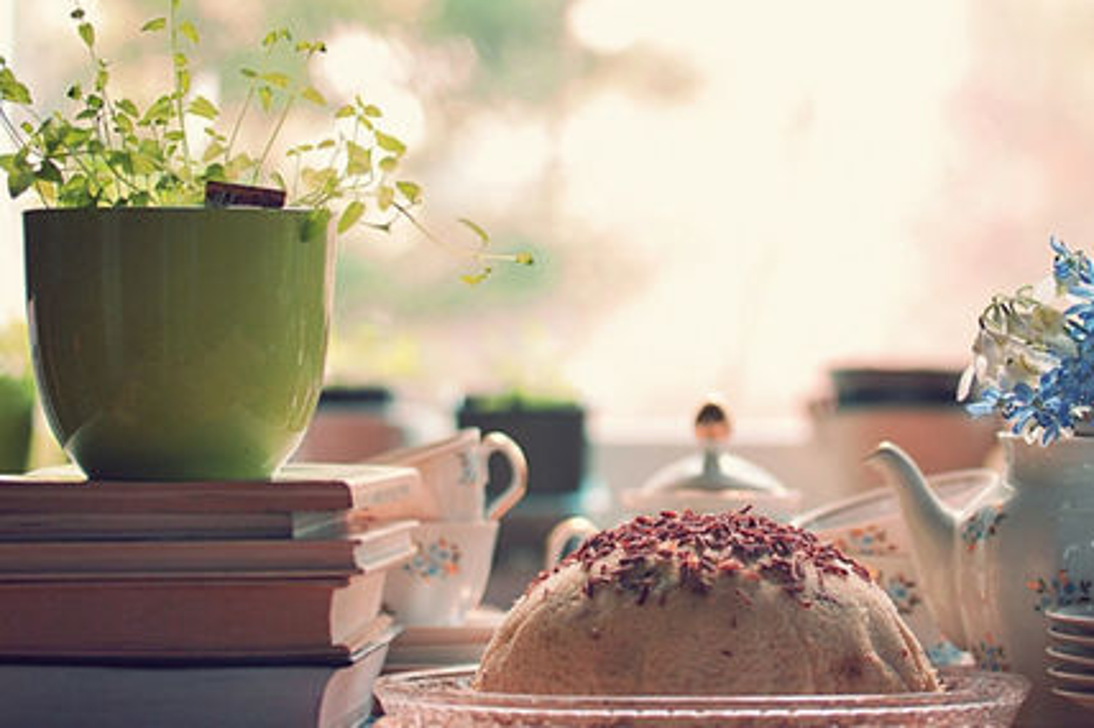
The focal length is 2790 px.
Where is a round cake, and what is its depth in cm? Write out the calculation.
Location: (706, 616)
Opposite edges: (507, 616), (901, 621)
Apparent size = sqrt((901 - 507)^2 + (621 - 616)^2) = 394 px
True size: about 15.0 cm
Depth = focal length * true size / apparent size = 2790 * 15.0 / 394 = 106.2 cm
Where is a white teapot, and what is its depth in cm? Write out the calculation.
Location: (693, 484)
Opposite edges: (550, 532), (762, 468)
Apparent size = sqrt((762 - 550)^2 + (532 - 468)^2) = 221 px
True size: about 12.2 cm
Depth = focal length * true size / apparent size = 2790 * 12.2 / 221 = 154.0 cm
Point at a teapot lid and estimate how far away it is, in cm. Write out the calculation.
Location: (711, 466)
Opposite edges: (635, 494), (788, 489)
Apparent size = sqrt((788 - 635)^2 + (494 - 489)^2) = 153 px
True size: about 8.5 cm
Depth = focal length * true size / apparent size = 2790 * 8.5 / 153 = 155.0 cm
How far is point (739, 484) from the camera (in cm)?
153.2
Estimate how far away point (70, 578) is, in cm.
113.1
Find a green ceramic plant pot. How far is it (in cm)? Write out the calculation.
Location: (177, 335)
Opposite edges: (29, 328), (325, 343)
Apparent size = sqrt((325 - 29)^2 + (343 - 328)^2) = 296 px
True size: about 12.4 cm
Depth = focal length * true size / apparent size = 2790 * 12.4 / 296 = 116.9 cm
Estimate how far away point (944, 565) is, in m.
1.269
